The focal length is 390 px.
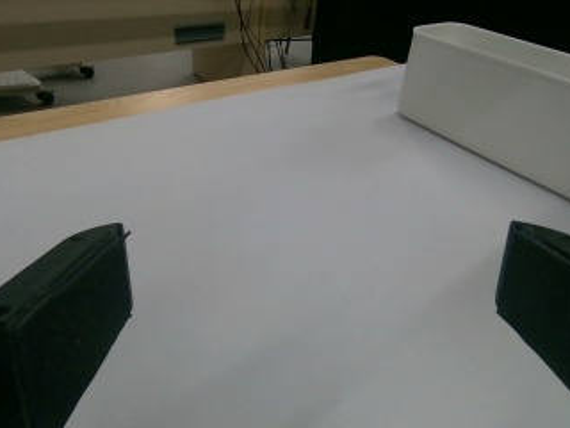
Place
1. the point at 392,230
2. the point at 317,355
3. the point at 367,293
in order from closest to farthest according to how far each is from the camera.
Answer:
the point at 317,355
the point at 367,293
the point at 392,230

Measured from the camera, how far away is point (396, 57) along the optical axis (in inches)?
52.98

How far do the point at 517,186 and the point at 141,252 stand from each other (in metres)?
0.34

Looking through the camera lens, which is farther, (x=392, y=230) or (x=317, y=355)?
(x=392, y=230)

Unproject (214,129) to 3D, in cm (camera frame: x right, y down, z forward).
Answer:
(-7.1, -8.6, 39.0)

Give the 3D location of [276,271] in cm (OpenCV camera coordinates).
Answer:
(-0.5, 3.7, 25.0)

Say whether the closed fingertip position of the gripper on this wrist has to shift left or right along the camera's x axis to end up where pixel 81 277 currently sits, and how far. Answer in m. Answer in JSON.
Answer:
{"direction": "left", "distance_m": 0.044}

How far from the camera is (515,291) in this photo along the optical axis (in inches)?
3.05

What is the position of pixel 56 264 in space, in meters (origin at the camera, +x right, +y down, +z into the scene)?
(-0.043, 0.010, 0.071)

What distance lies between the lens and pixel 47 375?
6.2 cm

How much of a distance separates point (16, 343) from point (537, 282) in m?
0.09

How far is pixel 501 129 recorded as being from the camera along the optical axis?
0.37 meters

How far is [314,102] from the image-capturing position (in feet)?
1.53

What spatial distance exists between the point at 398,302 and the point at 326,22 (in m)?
1.52

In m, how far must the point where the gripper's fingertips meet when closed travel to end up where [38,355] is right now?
0.07

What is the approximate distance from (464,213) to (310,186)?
12.8 centimetres

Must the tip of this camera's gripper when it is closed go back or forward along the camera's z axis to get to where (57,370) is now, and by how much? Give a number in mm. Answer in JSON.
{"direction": "back", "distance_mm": 49}

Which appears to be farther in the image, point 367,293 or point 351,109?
point 351,109

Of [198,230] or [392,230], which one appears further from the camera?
[392,230]

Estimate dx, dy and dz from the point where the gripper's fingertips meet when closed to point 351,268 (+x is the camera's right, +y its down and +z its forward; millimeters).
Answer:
(38, 29, 146)

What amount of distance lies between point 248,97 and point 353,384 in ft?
1.16

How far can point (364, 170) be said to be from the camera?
358 mm

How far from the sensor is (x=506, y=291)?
0.08m

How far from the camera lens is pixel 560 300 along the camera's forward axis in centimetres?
6.7

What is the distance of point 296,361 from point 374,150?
0.25 m

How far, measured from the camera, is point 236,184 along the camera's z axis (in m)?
0.32

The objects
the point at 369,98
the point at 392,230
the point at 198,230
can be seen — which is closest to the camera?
the point at 198,230
